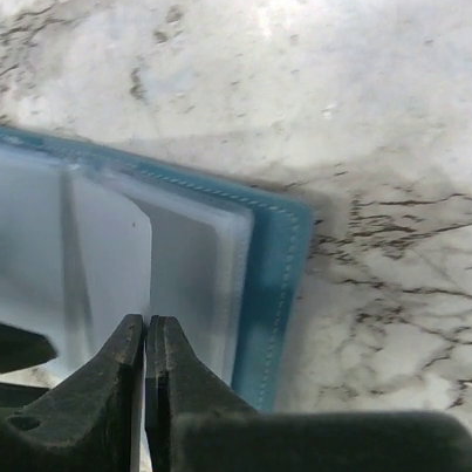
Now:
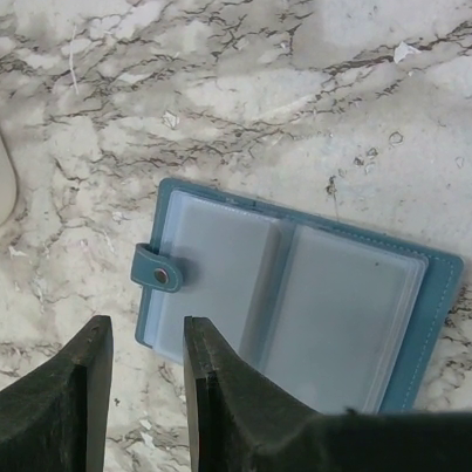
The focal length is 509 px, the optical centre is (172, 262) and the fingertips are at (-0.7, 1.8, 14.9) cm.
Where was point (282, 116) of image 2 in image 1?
out of view
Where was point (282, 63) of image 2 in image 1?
out of view
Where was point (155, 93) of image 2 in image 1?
out of view
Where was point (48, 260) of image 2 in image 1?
out of view
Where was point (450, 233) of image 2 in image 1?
[316, 118]
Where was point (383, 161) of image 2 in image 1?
[192, 24]
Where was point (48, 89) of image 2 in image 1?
out of view
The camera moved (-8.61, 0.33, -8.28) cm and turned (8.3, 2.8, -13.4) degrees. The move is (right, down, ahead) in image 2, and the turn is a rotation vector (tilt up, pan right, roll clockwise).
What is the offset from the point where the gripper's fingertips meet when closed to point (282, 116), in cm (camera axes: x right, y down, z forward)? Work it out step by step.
In image 1: out of view, so can't triangulate
Depth ≈ 25.5 cm
Right of the camera = (x − centre x) × depth ÷ focal length = (282 − 172) × 25.5 ÷ 509 = 5.5 cm
Down from the camera = (y − centre y) × depth ÷ focal length = (116 − 262) × 25.5 ÷ 509 = -7.3 cm
From the fingertips = (right, down, depth) − fingertips = (5.5, -7.3, 25.5) − (-0.7, 1.8, 14.9) = (6.2, -9.1, 10.6) cm
Between the fingers? no
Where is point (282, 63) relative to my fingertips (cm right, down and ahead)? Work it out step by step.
In image 1: out of view, so can't triangulate
Depth ≈ 25.2 cm
Right of the camera = (x − centre x) × depth ÷ focal length = (282 − 172) × 25.2 ÷ 509 = 5.4 cm
Down from the camera = (y − centre y) × depth ÷ focal length = (63 − 262) × 25.2 ÷ 509 = -9.9 cm
From the fingertips = (right, down, depth) − fingertips = (5.4, -9.9, 25.2) − (-0.7, 1.8, 14.9) = (6.1, -11.7, 10.3) cm
Between the fingers? no
